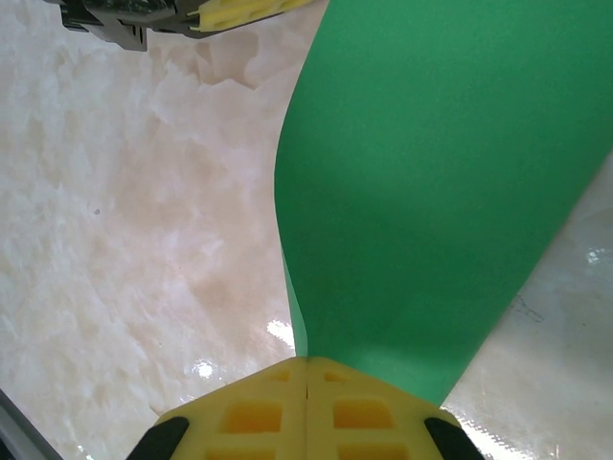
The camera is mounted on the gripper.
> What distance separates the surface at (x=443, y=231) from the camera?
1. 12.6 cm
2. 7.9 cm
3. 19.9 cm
1. 12.6 cm
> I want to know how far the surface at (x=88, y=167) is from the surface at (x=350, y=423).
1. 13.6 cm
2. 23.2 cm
2. 23.2 cm
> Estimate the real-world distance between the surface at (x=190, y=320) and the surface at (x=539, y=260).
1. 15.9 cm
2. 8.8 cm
1. 15.9 cm
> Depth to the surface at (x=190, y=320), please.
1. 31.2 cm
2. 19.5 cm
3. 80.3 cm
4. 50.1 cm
2. 19.5 cm
